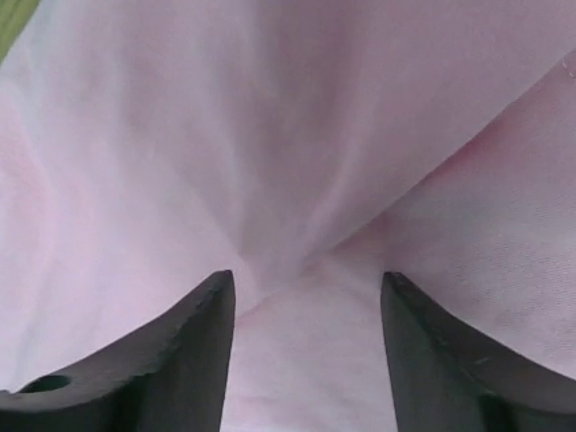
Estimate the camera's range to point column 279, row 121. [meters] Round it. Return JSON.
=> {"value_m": 0.16}
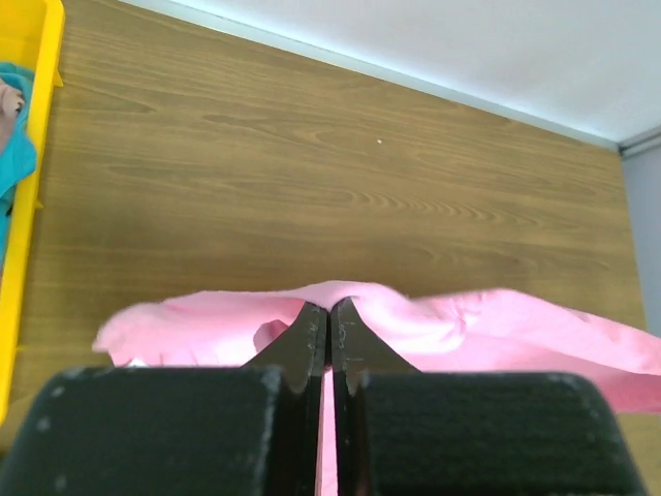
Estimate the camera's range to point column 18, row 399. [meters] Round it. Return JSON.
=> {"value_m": 0.33}
